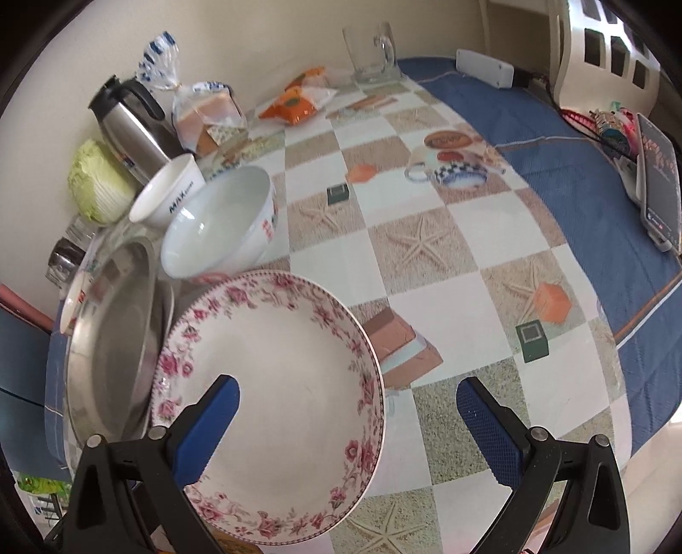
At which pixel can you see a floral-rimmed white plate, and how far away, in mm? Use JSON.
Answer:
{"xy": [277, 383], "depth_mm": 162}

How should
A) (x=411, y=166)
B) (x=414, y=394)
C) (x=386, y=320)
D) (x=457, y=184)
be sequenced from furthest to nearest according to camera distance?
(x=411, y=166), (x=457, y=184), (x=386, y=320), (x=414, y=394)

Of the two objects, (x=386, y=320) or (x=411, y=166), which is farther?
(x=411, y=166)

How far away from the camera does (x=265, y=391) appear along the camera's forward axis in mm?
162

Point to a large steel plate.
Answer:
[111,341]

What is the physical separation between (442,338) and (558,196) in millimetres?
176

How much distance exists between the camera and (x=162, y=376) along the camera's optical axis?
0.165 meters

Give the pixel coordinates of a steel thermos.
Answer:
(128,123)

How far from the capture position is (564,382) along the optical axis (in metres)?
0.114

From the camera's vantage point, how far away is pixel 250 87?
15.16 inches

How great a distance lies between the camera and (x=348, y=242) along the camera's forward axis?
0.650 ft

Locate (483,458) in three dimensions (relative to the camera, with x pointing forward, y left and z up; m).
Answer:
(0.114, -0.079, -0.090)

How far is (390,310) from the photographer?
16.7 centimetres

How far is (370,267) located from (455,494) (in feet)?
0.525

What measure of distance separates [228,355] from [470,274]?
7.18 inches

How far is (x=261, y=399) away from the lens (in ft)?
0.527

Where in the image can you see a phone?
(658, 174)

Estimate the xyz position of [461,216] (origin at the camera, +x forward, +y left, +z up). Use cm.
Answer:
(17.9, -8.8, 6.4)

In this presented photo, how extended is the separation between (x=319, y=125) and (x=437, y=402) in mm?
348

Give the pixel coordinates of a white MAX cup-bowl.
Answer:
(166, 191)

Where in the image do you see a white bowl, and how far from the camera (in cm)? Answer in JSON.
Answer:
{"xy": [217, 221], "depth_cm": 21.8}

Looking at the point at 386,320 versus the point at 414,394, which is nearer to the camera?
the point at 414,394

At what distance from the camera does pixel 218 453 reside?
0.150m
